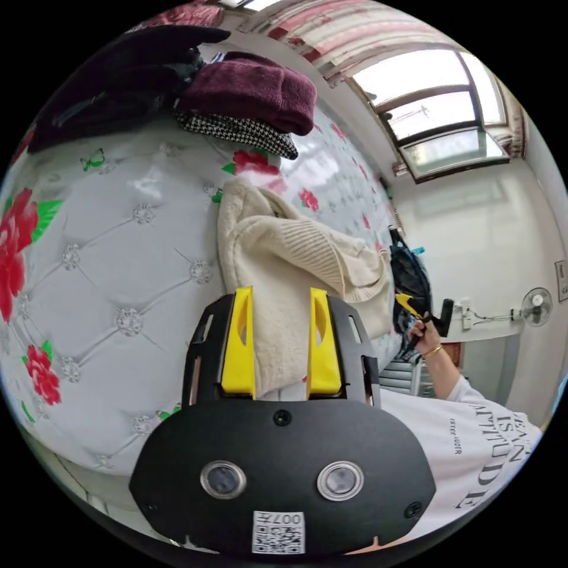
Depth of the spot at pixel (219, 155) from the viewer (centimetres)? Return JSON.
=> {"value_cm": 24.2}
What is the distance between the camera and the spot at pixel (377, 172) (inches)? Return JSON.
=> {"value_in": 60.4}
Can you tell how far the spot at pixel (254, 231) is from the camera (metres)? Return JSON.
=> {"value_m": 0.215}
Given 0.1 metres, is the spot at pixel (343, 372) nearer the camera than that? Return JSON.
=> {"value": true}
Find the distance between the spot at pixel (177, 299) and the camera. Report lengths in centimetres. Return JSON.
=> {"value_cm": 18.1}
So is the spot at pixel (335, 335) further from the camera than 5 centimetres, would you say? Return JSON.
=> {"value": true}
